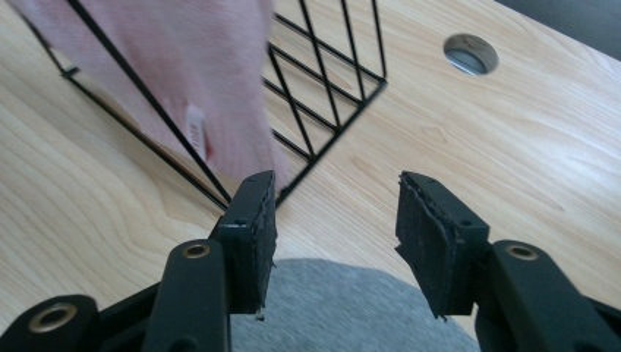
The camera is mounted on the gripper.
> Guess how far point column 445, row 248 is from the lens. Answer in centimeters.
7.3cm
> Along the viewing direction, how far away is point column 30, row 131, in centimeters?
21.6cm
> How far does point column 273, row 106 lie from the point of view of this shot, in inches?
9.4in
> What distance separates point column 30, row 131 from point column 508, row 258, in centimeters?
28.1cm
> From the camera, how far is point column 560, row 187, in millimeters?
230mm
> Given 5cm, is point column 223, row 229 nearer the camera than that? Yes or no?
No
